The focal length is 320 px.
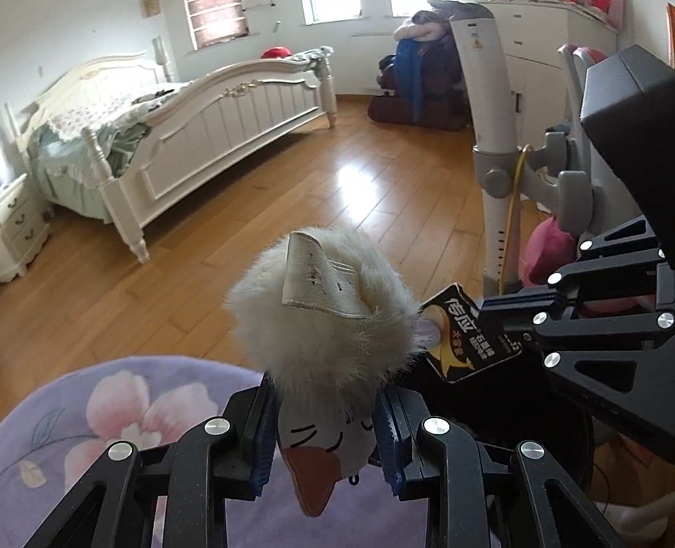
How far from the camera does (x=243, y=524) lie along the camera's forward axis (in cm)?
15.0

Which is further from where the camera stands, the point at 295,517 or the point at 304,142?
the point at 304,142

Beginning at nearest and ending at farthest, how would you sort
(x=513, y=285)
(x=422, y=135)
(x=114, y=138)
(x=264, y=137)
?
(x=513, y=285) → (x=114, y=138) → (x=264, y=137) → (x=422, y=135)

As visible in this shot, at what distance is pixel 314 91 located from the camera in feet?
7.116

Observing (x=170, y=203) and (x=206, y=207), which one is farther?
(x=206, y=207)

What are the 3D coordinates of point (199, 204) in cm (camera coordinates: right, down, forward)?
(-77.3, -39.8, 168.9)

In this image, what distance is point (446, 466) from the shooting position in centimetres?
6.1

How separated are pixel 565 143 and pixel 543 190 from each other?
0.196 meters

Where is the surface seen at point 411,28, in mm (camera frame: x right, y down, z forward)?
(565, -1817, 1836)

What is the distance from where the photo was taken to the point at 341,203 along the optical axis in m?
1.508

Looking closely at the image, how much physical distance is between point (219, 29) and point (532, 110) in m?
3.413

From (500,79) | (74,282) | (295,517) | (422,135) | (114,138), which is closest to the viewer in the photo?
(295,517)

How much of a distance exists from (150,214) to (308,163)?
3.284 ft

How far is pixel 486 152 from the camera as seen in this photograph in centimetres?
47.9

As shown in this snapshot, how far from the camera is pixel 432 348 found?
0.196 meters

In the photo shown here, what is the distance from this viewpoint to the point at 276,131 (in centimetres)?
196.0

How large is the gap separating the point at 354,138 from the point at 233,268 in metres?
1.485

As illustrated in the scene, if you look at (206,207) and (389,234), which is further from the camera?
(206,207)

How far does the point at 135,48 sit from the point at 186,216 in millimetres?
2635

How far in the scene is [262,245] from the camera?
51.90 inches

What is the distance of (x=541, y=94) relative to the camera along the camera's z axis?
1.483 metres

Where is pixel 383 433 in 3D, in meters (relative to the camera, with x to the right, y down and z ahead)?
(0.014, 0.046, 0.086)

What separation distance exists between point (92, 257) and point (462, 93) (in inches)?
119.78
